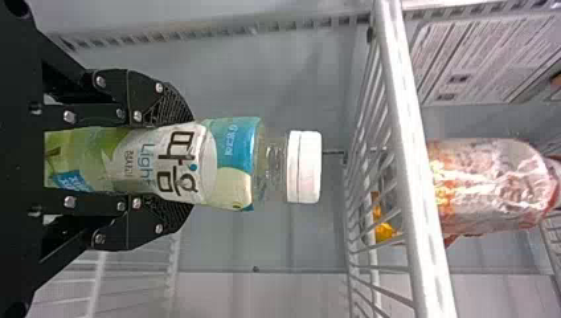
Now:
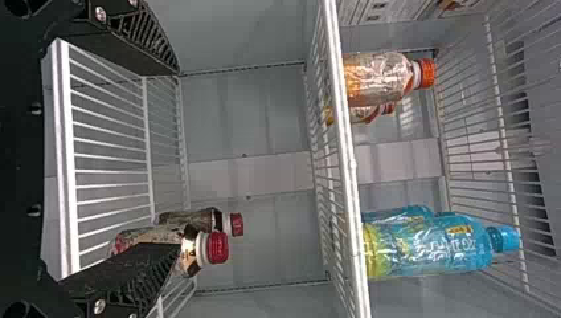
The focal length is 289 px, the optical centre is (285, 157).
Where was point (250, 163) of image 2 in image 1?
[262, 282]
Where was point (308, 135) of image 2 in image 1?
[346, 250]
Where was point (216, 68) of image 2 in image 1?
hidden
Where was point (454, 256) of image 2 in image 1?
out of view
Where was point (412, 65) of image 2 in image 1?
[552, 166]
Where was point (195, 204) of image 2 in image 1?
out of view
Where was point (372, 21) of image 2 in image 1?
[444, 102]
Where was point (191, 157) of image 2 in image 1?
[186, 262]
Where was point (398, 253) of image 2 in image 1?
out of view
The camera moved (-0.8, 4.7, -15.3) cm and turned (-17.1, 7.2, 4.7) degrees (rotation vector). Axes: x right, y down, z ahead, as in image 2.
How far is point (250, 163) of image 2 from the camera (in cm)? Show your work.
Match in image 1: (262, 282)
Lens distortion: small
Without the rotation = (262, 282) rotated by (17.1, -7.2, -4.7) degrees = (234, 193)
Parallax in y = 193 - 163 = 30 px
Pixels from centre = 193 - 157 = 36 px
Depth = (focal length × move down - pixels from centre × move ahead) / parallax = (289 × 4.7 - 36 × (-15.3)) / 30 = (1358.3 - (-550.8)) / 30 = 1909.1 / 30 = 63.6 cm
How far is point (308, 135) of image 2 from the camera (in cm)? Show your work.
Match in image 1: (346, 250)
Lens distortion: small
Without the rotation = (346, 250) rotated by (17.1, -7.2, -4.7) degrees = (310, 156)
Parallax in y = 156 - 135 = 21 px
Pixels from centre = 156 - 157 = -1 px
Depth = (focal length × move down - pixels from centre × move ahead) / parallax = (289 × 4.7 - (-1) × (-15.3)) / 21 = (1358.3 - 15.3) / 21 = 1343 / 21 = 64.0 cm
